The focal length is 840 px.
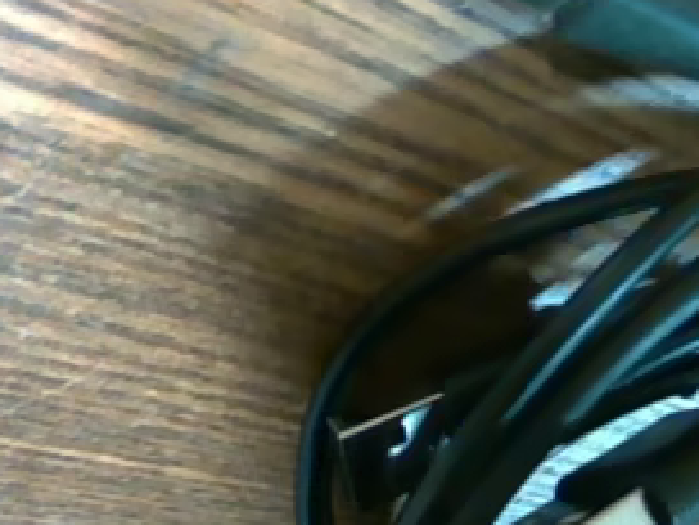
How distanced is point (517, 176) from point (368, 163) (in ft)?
0.056

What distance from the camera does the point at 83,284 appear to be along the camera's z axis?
0.081 m

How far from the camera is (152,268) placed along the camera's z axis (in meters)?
0.082

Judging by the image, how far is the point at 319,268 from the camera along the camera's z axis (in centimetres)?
8.7

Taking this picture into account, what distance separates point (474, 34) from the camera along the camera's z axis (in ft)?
0.276

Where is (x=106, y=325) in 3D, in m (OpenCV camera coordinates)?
(-0.024, 0.006, 0.083)

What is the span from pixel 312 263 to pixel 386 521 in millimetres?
34

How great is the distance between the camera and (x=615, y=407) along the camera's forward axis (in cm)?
7.8

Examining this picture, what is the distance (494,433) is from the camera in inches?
2.96

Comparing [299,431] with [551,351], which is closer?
[551,351]

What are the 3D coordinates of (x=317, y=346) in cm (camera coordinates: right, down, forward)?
(-0.3, 0.9, 9.0)

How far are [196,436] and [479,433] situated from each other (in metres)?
0.032

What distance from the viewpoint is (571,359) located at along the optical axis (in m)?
0.073

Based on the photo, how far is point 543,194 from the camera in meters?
0.092

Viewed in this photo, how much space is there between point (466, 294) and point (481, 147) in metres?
0.016

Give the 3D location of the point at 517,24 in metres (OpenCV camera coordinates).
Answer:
(0.017, -0.024, 0.085)

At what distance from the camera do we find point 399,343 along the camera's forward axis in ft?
0.296
